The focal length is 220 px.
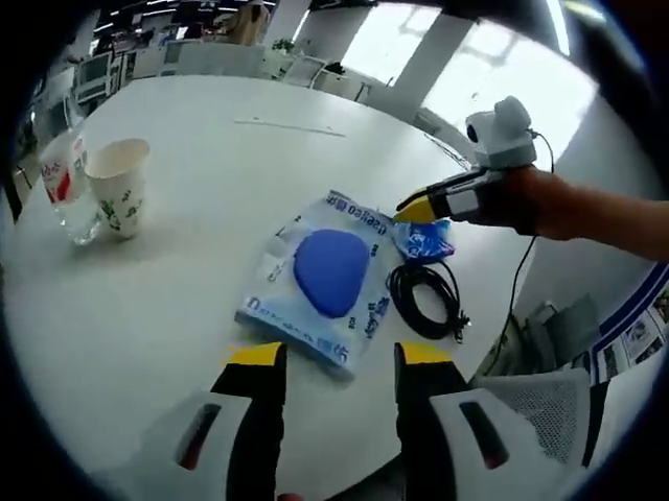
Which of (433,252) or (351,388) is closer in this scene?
(351,388)

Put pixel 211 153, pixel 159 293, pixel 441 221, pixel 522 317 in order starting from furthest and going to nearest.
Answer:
pixel 522 317, pixel 441 221, pixel 211 153, pixel 159 293

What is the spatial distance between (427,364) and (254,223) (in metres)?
0.209

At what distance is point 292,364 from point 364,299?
9.7cm

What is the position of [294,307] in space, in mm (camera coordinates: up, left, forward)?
(-48, 39, 176)

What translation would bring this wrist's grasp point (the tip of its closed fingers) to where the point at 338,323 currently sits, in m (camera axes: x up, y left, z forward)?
(-0.013, 0.000, 0.059)

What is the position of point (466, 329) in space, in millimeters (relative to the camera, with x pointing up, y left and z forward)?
(-114, -179, 264)

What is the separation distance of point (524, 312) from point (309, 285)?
2647 millimetres

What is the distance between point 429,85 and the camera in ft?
7.078

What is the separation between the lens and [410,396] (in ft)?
0.240

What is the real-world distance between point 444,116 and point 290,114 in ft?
8.548

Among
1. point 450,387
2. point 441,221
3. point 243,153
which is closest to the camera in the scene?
point 450,387

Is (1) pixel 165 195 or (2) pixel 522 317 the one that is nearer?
(1) pixel 165 195

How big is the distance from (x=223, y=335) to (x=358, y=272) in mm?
145

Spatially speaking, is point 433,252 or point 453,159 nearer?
point 433,252

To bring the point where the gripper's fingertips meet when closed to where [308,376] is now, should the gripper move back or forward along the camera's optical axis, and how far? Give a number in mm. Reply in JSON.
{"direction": "forward", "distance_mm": 28}

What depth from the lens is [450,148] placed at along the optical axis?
5.054 ft

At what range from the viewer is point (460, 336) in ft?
0.764

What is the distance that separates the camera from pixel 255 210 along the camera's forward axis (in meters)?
0.239

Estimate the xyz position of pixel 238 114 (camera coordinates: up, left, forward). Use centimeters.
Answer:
(30.5, 23.2, 39.0)

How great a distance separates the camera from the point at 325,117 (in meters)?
0.586

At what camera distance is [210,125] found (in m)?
0.319

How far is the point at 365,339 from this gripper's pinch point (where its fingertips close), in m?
0.070

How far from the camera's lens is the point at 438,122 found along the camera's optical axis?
2.263 metres

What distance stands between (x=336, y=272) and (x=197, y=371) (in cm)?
15.5

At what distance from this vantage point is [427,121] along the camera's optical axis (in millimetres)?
2175

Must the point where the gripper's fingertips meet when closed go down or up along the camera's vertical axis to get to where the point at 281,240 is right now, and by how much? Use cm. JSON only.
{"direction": "up", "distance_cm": 5.9}
